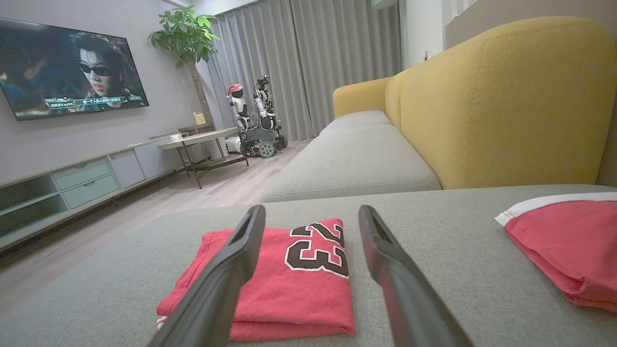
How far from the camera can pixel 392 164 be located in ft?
2.46

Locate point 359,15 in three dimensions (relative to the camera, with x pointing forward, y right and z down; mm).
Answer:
(3162, 685, -2395)

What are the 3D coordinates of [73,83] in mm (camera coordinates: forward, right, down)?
(1962, -2041, -946)

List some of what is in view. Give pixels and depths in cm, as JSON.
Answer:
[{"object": "sofa", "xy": [505, 97], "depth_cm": 48.6}, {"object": "television", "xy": [67, 67], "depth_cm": 191.6}, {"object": "low cabinet", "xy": [82, 183], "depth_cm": 176.2}, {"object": "plant", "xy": [185, 34], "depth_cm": 287.9}]

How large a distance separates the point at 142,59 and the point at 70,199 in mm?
1875

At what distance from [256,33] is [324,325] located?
4.20m

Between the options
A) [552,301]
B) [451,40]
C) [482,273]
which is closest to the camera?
[552,301]

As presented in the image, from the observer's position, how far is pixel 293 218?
1.510 feet

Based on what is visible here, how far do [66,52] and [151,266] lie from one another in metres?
2.71

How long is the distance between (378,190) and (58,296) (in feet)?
2.33

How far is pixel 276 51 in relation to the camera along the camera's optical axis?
3540 mm

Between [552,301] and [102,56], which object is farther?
[102,56]

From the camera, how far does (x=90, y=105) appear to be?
6.837ft

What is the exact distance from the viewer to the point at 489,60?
0.48m

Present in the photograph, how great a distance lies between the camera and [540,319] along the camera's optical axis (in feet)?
0.66

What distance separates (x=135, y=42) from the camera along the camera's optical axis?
8.479 ft

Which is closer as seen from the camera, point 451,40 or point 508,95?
point 508,95

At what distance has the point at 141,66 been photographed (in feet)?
8.66
